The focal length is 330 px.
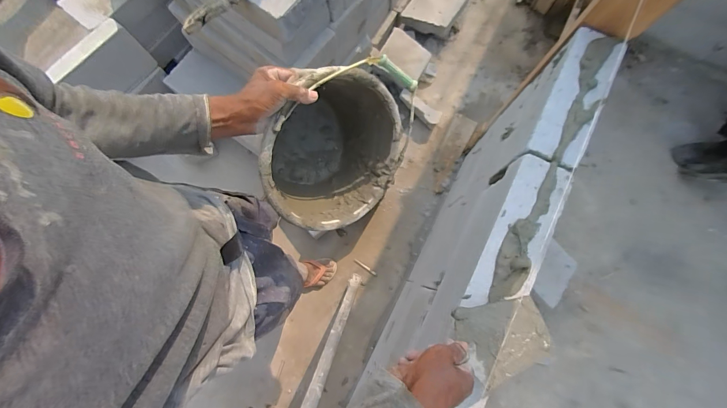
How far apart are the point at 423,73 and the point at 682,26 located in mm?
1191

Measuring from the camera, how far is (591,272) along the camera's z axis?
1414mm

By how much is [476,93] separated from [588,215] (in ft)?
2.436

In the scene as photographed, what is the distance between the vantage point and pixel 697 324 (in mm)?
1398

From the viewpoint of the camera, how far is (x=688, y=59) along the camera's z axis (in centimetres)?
161.7

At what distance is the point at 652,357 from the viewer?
135.7cm

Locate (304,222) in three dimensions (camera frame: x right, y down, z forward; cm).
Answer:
(-10.6, 3.3, 59.4)

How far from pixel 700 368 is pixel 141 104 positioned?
6.897ft

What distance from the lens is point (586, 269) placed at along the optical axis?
1.415 meters

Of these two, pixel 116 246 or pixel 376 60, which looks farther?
pixel 376 60

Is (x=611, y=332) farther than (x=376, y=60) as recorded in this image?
Yes

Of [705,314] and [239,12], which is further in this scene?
[705,314]

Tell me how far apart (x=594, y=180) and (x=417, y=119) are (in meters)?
0.840

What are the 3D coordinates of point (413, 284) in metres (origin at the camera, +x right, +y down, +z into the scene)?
(0.189, 0.305, 1.245)

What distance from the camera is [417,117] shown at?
1488 mm

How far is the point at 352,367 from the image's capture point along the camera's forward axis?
4.300 feet

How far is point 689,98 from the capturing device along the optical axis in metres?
1.581

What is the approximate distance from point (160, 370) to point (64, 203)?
156 millimetres

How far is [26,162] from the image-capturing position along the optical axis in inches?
7.50

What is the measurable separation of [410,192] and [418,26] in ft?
2.515

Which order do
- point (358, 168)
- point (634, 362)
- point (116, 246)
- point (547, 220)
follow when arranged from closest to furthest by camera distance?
1. point (116, 246)
2. point (547, 220)
3. point (358, 168)
4. point (634, 362)

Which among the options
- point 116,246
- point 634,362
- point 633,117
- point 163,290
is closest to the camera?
point 116,246

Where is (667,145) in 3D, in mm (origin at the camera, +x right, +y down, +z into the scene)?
(1402, -270, 1511)
